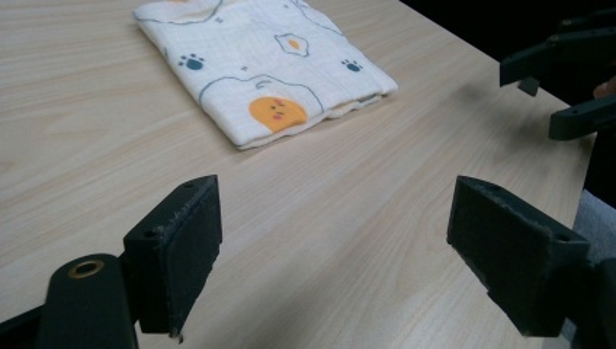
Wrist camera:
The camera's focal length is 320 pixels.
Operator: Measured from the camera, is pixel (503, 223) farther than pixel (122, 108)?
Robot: no
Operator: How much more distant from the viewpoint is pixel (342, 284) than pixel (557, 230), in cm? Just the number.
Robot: 8.8
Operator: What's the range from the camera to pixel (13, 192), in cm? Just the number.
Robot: 13.8
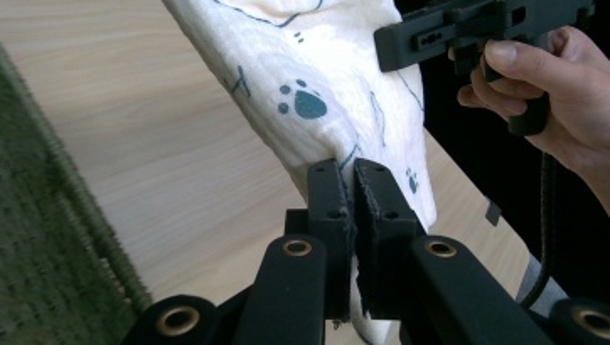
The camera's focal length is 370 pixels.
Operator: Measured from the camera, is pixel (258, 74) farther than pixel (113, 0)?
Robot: no
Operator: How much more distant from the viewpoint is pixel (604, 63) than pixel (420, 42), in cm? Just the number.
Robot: 3.0
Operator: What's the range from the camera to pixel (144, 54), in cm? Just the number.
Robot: 38.9
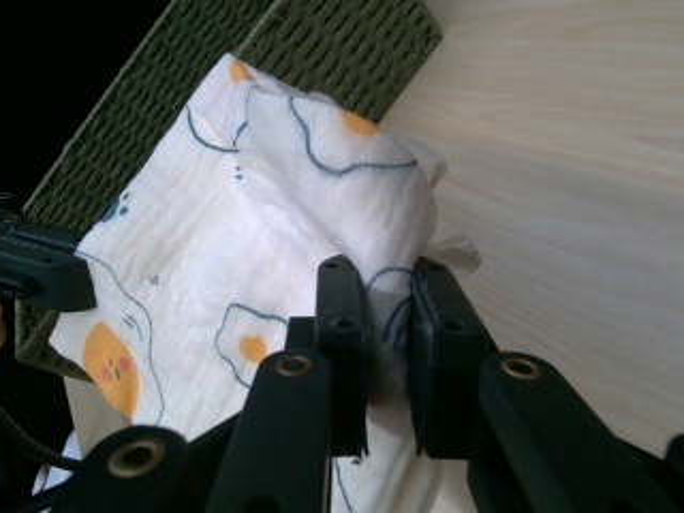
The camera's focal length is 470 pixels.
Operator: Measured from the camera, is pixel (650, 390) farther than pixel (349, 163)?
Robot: yes
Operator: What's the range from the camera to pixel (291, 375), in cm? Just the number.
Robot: 6.8
